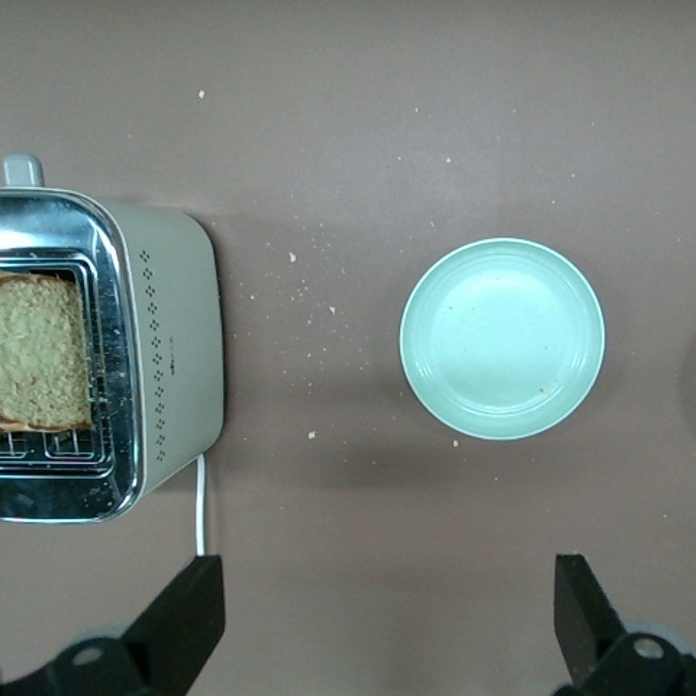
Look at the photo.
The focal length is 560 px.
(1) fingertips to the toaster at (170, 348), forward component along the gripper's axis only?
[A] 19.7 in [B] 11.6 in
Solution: [B] 11.6 in
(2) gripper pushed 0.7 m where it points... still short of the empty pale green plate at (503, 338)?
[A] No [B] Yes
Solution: [A] No
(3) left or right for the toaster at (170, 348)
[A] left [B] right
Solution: [A] left
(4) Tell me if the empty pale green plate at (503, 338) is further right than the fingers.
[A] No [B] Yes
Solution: [B] Yes
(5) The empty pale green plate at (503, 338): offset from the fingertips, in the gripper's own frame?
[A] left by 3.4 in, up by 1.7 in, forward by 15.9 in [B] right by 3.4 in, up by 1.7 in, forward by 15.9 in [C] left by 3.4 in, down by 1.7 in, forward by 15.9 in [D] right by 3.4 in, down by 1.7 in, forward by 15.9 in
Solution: [B] right by 3.4 in, up by 1.7 in, forward by 15.9 in
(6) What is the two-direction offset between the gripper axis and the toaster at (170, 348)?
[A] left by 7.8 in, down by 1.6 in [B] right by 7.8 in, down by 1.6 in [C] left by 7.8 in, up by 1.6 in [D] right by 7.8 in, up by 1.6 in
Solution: [C] left by 7.8 in, up by 1.6 in
